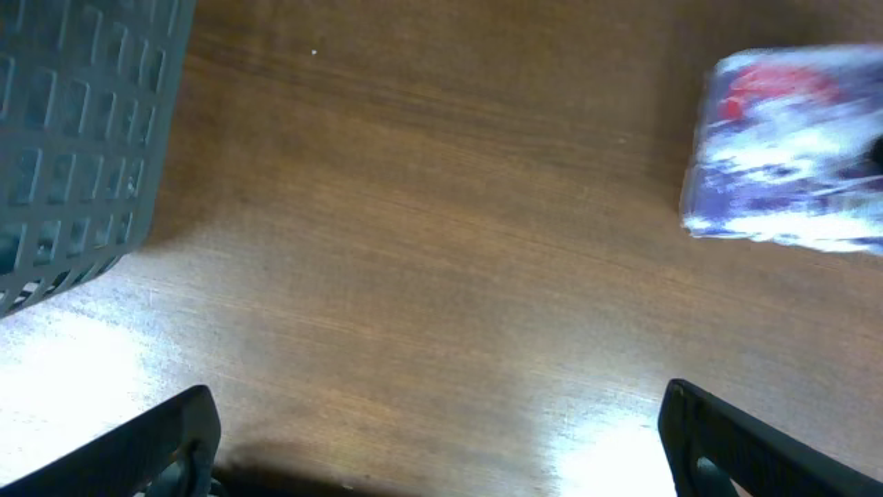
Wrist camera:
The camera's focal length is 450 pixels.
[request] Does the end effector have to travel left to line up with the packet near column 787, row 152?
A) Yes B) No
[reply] B
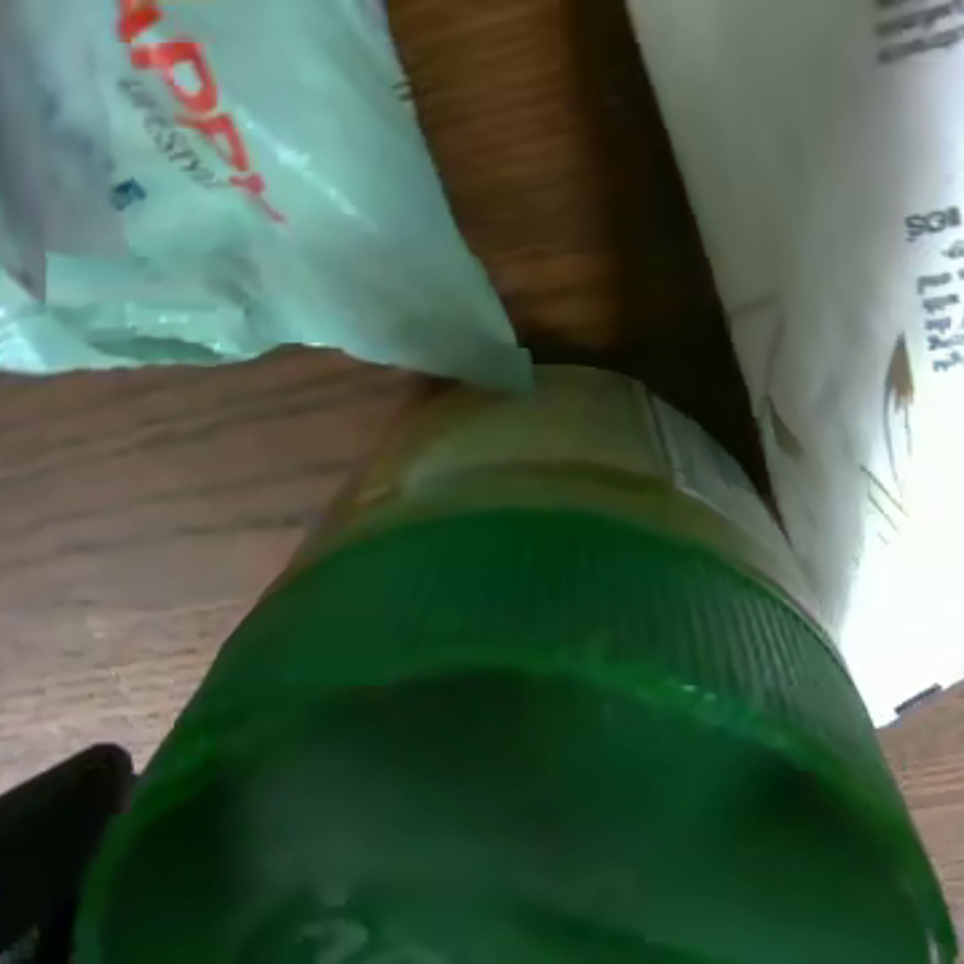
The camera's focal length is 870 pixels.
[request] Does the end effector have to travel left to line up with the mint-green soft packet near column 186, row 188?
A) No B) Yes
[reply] B
